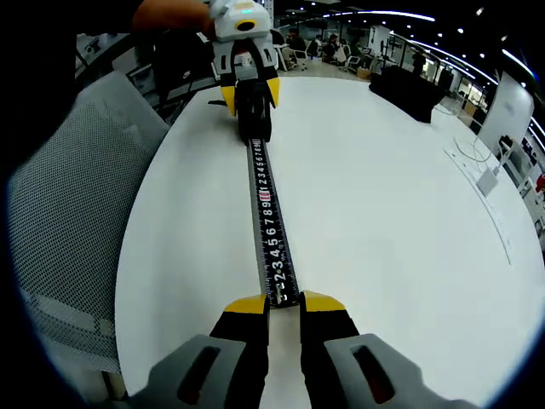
The estimated depth of the tape measure at column 275, row 262 from the camera is 13 cm.
